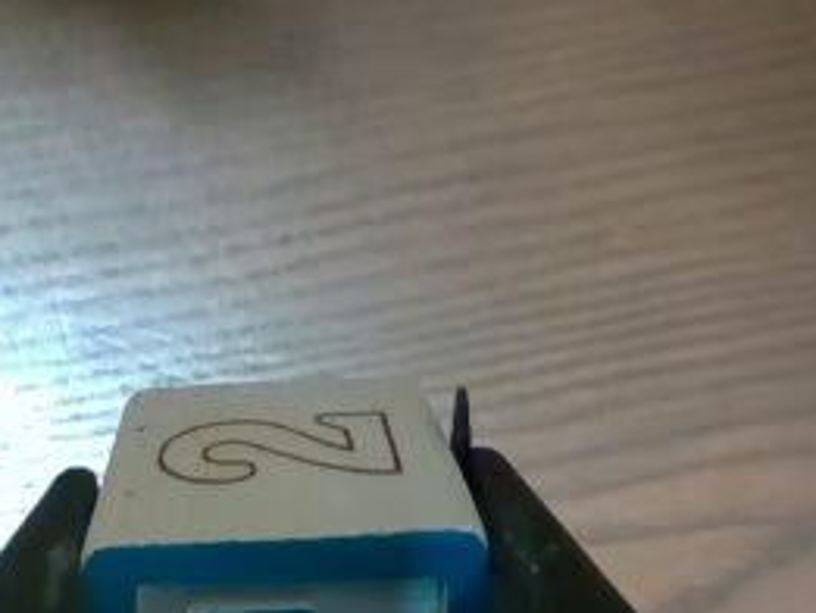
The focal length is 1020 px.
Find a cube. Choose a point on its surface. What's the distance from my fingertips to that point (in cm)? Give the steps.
Where the fingertips would meet: at (256, 555), depth: about 9.5 cm
Cube: at (286, 561), depth: about 7.3 cm
Ahead = object depth - fingertip depth = 7.3 - 9.5 = -2.2 cm
Right of the fingertips: about 0.2 cm
Down from the fingertips: about -0.8 cm
Distance = sqrt(ahead^2 + right^2 + down^2) = sqrt((-2.2)^2 + 0.2^2 + (-0.8)^2) = 2.3 cm
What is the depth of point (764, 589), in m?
0.223
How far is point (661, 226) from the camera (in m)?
0.193
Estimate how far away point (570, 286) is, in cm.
19.3
